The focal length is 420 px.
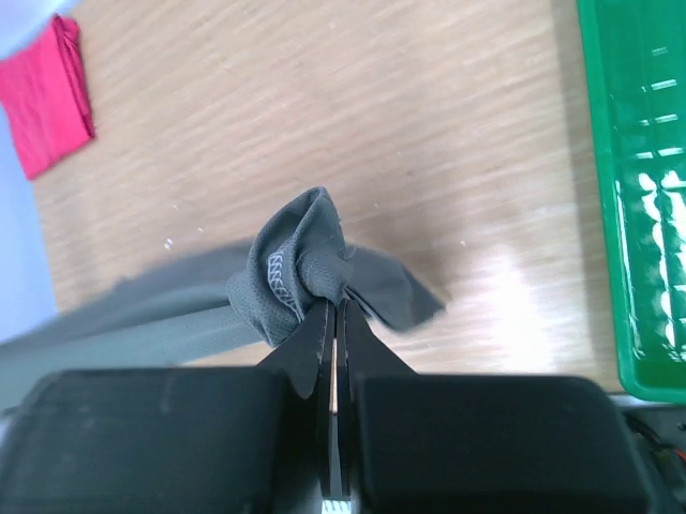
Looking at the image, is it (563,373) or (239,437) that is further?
(563,373)

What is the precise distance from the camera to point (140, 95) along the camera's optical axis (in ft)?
2.038

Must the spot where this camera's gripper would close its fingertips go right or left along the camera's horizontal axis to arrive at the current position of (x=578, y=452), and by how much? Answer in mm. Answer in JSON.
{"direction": "right", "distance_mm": 20}

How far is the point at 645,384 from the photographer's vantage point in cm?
32.0

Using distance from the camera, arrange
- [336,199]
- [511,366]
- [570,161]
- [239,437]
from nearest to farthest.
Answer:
[239,437]
[570,161]
[511,366]
[336,199]

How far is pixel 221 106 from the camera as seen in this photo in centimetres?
55.1

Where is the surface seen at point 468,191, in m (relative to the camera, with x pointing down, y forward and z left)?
(-0.065, 0.414, -0.123)

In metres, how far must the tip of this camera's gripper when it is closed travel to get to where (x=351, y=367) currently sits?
0.066

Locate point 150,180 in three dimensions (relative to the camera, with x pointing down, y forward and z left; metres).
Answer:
(-0.114, 0.625, 0.290)

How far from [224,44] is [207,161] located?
0.498 ft

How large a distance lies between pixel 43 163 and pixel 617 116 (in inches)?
33.77

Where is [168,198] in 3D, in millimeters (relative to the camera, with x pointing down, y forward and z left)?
(-84, 610, 256)

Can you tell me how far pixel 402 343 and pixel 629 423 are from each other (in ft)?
0.696

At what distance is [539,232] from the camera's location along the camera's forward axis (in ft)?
1.272

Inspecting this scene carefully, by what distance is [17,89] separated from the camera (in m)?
0.748

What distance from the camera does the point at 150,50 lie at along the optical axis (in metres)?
0.605

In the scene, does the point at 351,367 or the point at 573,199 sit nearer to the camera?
the point at 351,367

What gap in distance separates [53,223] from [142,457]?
889 millimetres

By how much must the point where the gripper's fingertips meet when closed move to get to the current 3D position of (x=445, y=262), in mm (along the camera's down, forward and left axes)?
(-11, 282, -106)

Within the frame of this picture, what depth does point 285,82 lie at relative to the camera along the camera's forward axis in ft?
1.650

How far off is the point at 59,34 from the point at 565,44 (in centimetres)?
74.2

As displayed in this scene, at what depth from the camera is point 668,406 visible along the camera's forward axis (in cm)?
34.3

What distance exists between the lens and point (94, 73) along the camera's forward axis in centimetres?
66.8

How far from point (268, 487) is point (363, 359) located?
50 millimetres

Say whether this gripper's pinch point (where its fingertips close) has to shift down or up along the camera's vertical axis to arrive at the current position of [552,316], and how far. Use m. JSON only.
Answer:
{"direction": "down", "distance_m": 0.038}

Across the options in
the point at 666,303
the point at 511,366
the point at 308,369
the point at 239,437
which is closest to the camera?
the point at 239,437

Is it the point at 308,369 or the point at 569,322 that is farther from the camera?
the point at 569,322
